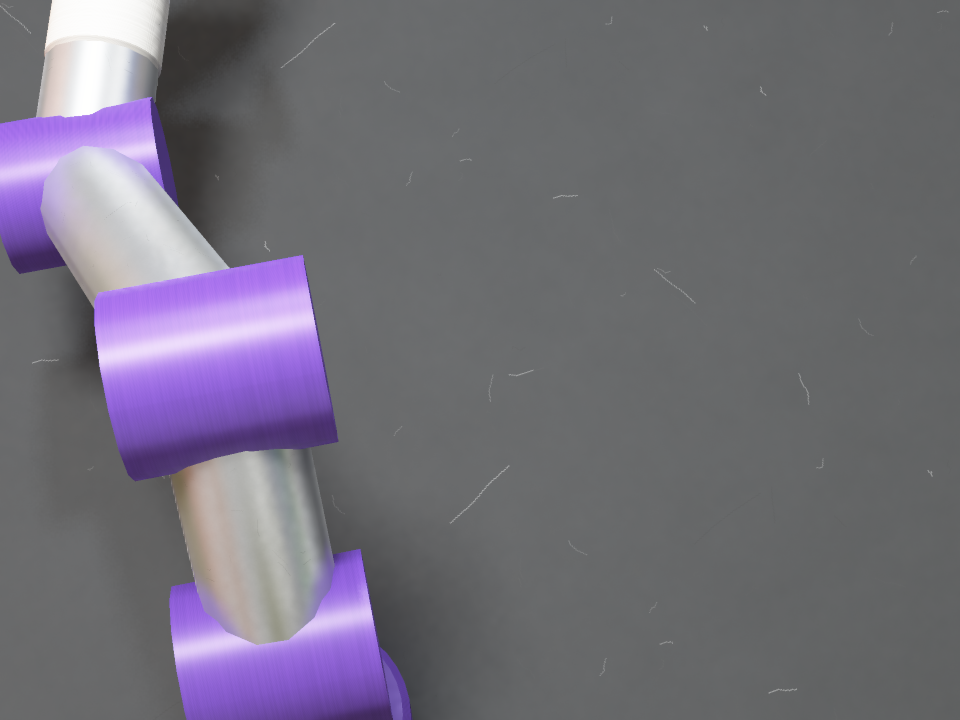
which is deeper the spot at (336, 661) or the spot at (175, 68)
the spot at (175, 68)
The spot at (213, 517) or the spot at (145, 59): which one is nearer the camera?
the spot at (213, 517)
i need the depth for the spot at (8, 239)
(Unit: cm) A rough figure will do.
89 cm
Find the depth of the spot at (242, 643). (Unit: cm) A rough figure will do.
75 cm
